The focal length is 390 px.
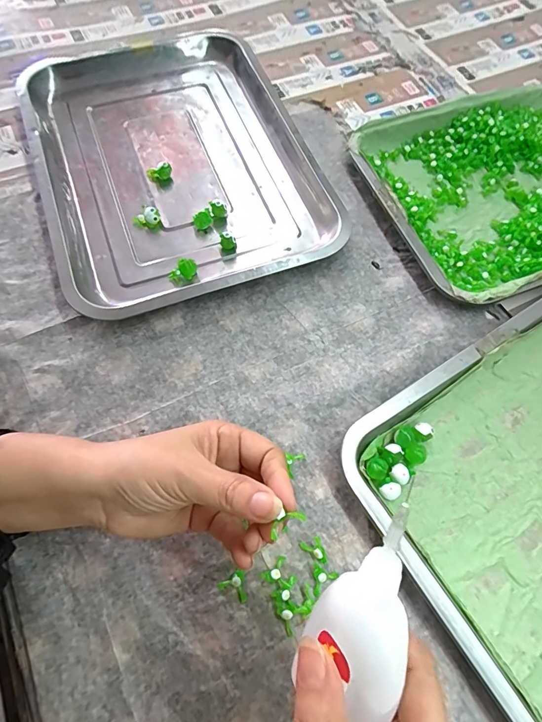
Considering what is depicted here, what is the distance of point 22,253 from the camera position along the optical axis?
361 mm

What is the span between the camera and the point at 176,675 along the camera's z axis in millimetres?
242

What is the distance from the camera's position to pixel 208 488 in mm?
198

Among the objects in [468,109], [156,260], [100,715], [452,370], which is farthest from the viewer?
[468,109]

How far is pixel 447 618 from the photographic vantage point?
0.24 meters

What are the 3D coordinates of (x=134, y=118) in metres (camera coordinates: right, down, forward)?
(-0.152, -0.271, 0.440)

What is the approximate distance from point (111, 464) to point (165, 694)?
0.494 feet

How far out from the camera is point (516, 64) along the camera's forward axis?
525mm

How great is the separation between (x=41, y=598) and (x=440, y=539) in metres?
0.27

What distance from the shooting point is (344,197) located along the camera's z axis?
40.6 cm

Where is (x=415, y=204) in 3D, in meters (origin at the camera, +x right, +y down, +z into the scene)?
(0.145, -0.157, 0.395)

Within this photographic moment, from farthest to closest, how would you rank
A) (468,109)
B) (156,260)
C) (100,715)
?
(468,109) > (156,260) > (100,715)

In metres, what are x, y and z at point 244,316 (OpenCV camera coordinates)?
(-0.023, -0.039, 0.350)

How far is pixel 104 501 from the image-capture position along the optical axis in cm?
21.4

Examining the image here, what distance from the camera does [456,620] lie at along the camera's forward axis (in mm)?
247

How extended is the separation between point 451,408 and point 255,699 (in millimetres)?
244

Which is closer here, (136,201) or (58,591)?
(58,591)

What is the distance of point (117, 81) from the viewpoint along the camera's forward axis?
468 millimetres

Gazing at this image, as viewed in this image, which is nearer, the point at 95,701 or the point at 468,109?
the point at 95,701

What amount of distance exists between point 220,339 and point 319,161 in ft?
0.77

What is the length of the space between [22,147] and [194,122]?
185mm

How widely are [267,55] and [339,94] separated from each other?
4.28 inches

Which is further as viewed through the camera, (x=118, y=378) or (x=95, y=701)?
(x=118, y=378)
